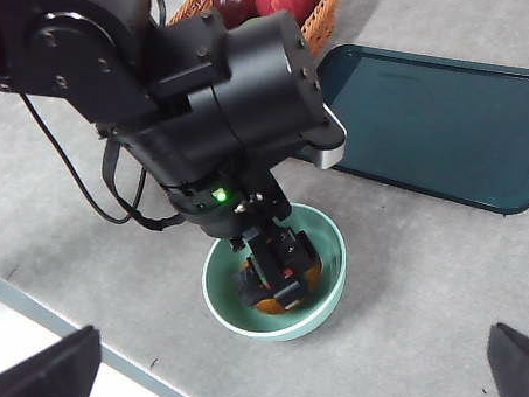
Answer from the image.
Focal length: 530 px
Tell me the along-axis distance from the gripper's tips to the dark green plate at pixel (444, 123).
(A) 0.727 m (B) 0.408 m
B
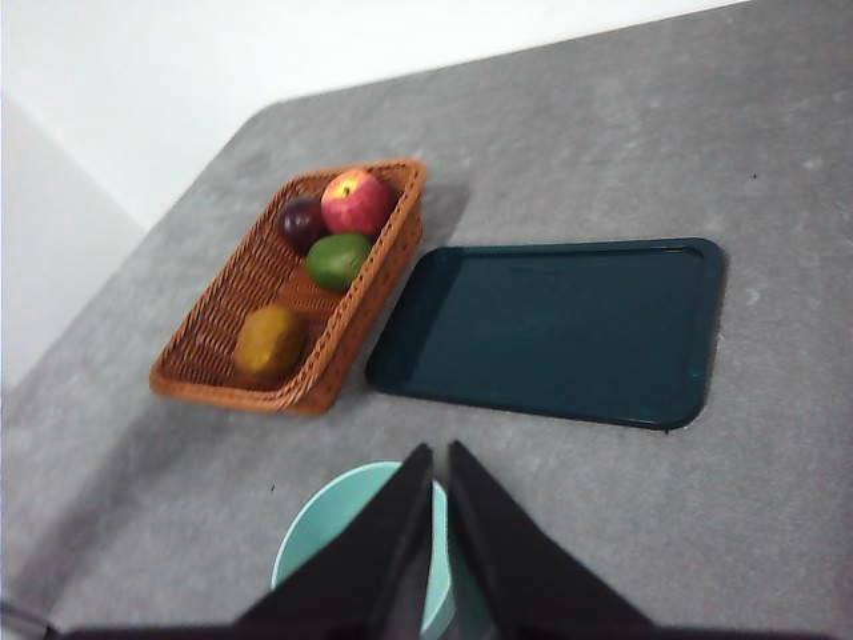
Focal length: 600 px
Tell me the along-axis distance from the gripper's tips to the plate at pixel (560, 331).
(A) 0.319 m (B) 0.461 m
A
